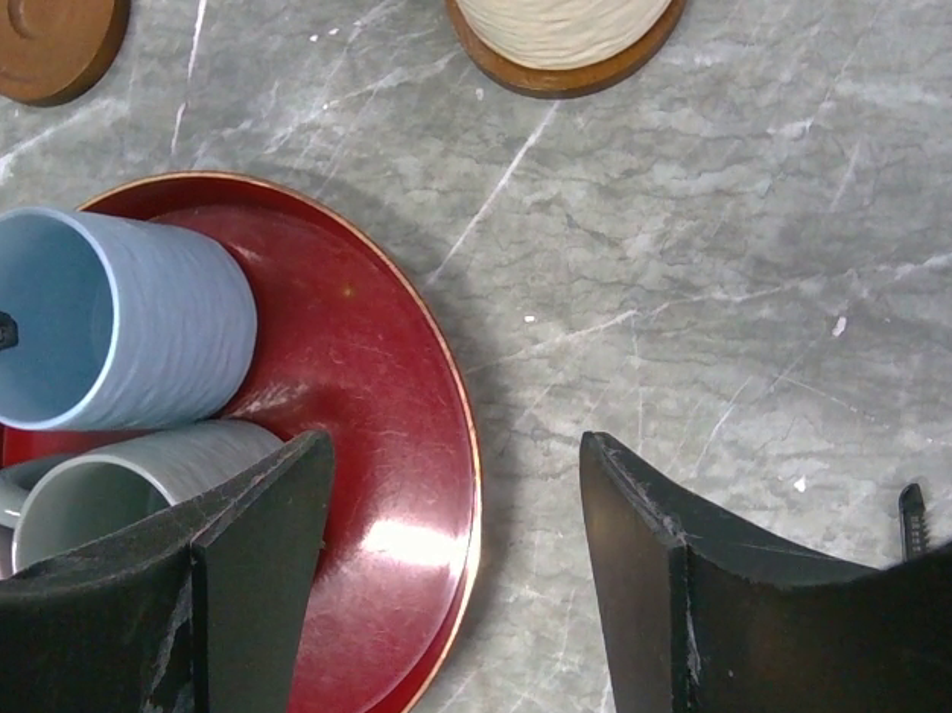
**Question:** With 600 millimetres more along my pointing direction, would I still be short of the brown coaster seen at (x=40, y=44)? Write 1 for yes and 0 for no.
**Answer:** 0

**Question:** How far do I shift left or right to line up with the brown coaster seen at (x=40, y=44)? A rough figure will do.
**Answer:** Left 239 millimetres.

